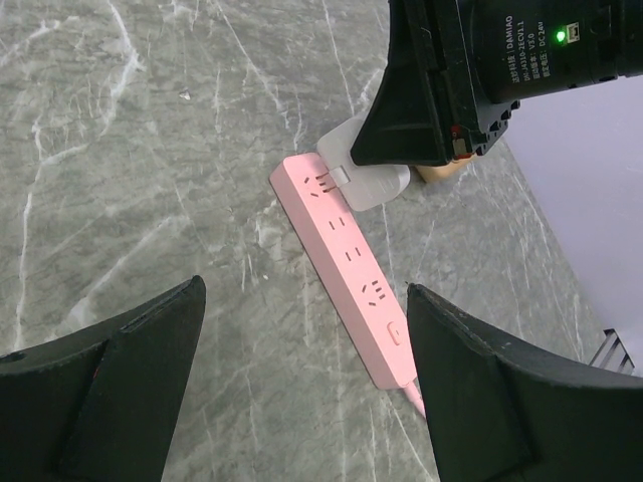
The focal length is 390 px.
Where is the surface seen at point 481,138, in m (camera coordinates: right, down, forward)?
(0.084, -0.055, 0.205)

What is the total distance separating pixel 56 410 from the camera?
0.068 m

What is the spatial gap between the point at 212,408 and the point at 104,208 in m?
0.139

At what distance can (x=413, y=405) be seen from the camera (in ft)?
1.090

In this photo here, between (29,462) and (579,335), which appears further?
(579,335)

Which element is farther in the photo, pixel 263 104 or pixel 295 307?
pixel 263 104

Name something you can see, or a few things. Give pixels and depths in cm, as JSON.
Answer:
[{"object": "black motor housing", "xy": [515, 45], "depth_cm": 17.6}]

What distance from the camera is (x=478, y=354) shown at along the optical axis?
8.1cm

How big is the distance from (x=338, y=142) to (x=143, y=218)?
0.144 meters

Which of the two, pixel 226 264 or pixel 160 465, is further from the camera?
pixel 226 264

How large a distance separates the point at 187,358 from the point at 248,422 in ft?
0.439

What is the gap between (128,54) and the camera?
0.962 ft

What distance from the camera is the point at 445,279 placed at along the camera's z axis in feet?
1.406

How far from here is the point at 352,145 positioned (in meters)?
0.282

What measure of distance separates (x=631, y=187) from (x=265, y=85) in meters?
0.593

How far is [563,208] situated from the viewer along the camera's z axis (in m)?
0.683

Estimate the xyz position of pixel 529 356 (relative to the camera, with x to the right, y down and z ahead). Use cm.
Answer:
(4.2, 2.3, 7.9)

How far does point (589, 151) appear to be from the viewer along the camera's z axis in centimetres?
64.1
